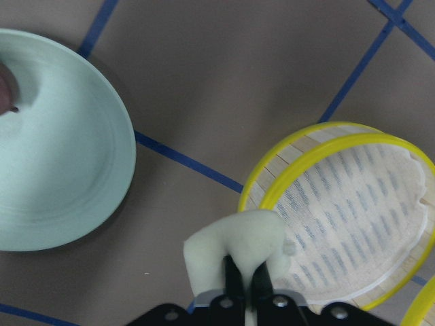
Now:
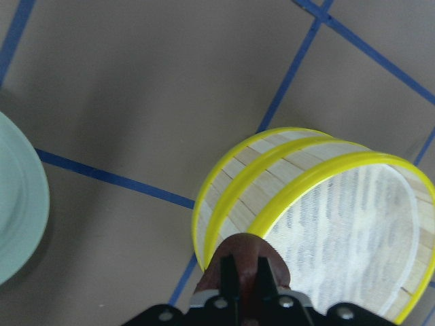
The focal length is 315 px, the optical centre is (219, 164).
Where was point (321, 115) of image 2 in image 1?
[380, 117]
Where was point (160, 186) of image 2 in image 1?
[215, 167]
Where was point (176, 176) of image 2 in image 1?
[231, 160]
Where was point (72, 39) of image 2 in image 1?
[156, 18]
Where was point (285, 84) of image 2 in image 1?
[348, 82]
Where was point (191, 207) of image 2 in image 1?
[239, 191]
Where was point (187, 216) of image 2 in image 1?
[235, 200]
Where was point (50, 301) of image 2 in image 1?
[101, 261]
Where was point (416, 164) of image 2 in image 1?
out of view
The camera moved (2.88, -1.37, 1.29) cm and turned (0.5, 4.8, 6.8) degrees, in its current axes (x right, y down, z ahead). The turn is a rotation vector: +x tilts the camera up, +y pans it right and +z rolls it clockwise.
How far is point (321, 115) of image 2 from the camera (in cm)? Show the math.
Same point in image 1: (380, 117)
Lens distortion: small
Corrected for the turn = (380, 117) rotated by (-0.5, -4.8, -6.8) degrees = (342, 105)
Disparity in x = 342 - 321 = 21 px
Pixels from centre = 342 - 219 = 123 px
Depth = (focal length * move right - pixels from centre * move ahead) / disparity = (315 * 2.88 - 123 * 1.29) / 21 = (907.2 - 158.67) / 21 = 748.53 / 21 = 35.6 cm
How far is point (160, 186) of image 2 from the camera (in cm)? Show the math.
Same point in image 1: (215, 167)
Lens distortion: small
Corrected for the turn = (215, 167) rotated by (-0.5, -4.8, -6.8) degrees = (189, 172)
Disparity in x = 189 - 160 = 29 px
Pixels from centre = 189 - 219 = -30 px
Depth = (focal length * move right - pixels from centre * move ahead) / disparity = (315 * 2.88 - (-30) * 1.29) / 29 = (907.2 - (-38.7)) / 29 = 945.9 / 29 = 32.6 cm
